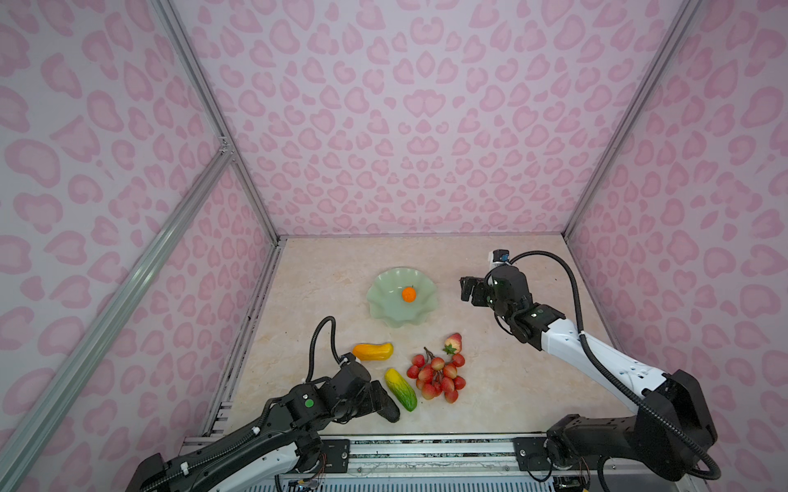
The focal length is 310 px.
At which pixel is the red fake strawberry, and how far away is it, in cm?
(453, 343), 89.0 cm
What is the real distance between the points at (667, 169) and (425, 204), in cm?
70.6
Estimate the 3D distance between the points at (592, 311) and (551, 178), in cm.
47.7
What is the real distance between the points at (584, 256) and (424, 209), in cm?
63.9
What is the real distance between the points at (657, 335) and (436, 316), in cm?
61.6
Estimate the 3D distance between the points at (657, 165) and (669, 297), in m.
0.359
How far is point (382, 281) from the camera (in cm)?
103.7
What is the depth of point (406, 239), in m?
1.230
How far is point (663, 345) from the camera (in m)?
0.841
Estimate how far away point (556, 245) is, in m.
1.219
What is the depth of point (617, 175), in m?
0.995
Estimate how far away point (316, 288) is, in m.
1.079
